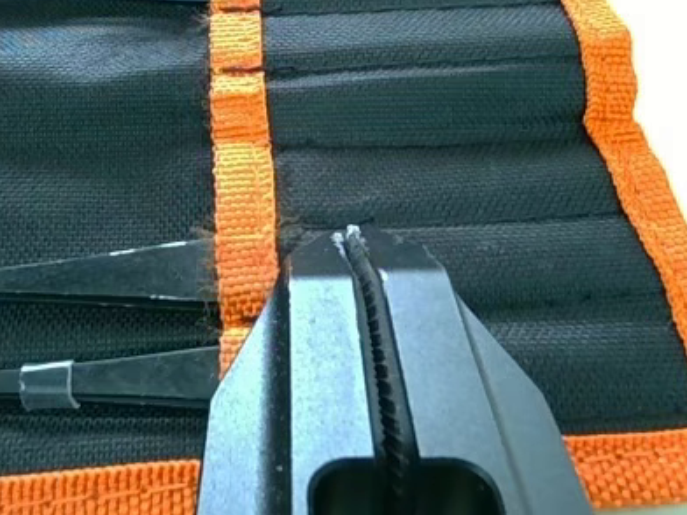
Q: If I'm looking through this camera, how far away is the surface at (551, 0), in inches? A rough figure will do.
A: Estimated at 5in.
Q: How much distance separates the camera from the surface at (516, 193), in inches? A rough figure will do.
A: 5in, roughly.
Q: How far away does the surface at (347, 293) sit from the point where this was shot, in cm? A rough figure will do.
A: About 8cm.
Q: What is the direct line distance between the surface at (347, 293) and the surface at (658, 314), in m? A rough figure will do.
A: About 0.06m.
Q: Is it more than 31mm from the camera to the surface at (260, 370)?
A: yes
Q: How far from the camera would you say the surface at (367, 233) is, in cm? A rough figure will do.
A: About 10cm from the camera.
